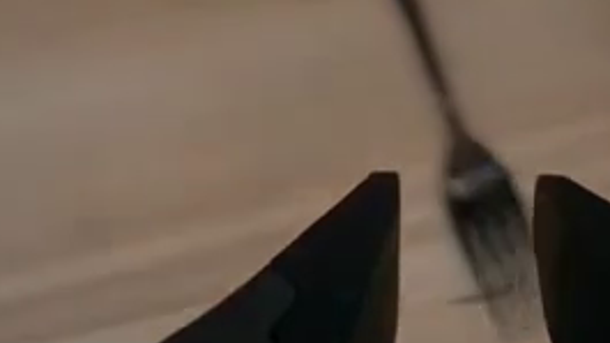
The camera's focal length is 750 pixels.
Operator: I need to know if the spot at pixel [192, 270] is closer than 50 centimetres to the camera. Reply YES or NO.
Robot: YES.
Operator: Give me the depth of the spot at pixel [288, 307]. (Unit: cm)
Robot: 6.8 centimetres.
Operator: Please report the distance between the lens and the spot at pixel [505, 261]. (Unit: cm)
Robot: 24.1 centimetres.
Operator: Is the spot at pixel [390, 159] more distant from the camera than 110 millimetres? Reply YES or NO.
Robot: YES.
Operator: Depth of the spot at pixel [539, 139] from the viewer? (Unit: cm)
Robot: 23.1 centimetres.
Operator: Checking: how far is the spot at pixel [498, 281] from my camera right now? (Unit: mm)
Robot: 243 millimetres.
